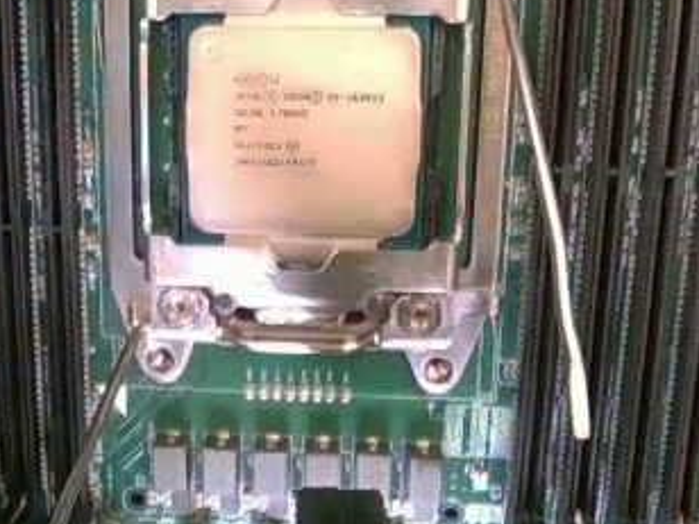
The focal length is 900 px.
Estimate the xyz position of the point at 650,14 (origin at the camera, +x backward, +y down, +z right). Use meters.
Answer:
(-0.166, -0.044, 0.054)

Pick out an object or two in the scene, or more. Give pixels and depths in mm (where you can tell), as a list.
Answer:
- thin wire lever (548, 196)
- silver-grey square cpu (302, 132): 162 mm

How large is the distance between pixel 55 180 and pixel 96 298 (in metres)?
0.03

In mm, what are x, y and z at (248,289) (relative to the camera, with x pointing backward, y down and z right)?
(-169, 5, -19)

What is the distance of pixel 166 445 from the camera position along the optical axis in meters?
0.18

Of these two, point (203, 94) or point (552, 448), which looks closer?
point (203, 94)

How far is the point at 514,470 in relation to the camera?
0.18 meters

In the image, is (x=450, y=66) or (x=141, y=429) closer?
(x=450, y=66)

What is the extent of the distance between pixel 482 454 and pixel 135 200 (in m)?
0.09

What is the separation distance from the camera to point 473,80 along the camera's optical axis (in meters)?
0.17

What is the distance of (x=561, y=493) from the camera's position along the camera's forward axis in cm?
18.3

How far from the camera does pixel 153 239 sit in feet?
0.55

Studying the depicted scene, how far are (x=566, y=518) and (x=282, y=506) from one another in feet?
0.19

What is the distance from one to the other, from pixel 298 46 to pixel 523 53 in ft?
0.14

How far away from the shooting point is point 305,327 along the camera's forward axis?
174mm

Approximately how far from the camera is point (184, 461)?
7.04 inches

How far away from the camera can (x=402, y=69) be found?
161 mm
